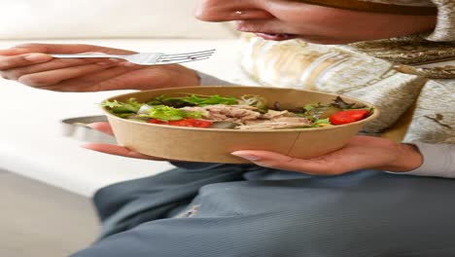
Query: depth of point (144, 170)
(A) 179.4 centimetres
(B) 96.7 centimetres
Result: (B)
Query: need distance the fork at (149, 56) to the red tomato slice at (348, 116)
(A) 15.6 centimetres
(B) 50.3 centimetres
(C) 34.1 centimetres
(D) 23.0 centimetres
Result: (A)
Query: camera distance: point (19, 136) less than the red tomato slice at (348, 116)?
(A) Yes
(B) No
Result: (B)
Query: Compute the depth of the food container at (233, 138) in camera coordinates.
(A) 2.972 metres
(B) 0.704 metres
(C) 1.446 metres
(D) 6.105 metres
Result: (B)
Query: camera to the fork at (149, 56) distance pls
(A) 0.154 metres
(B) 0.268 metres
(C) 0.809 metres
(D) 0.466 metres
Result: (C)
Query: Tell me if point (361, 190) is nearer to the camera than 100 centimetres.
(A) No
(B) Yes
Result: (B)
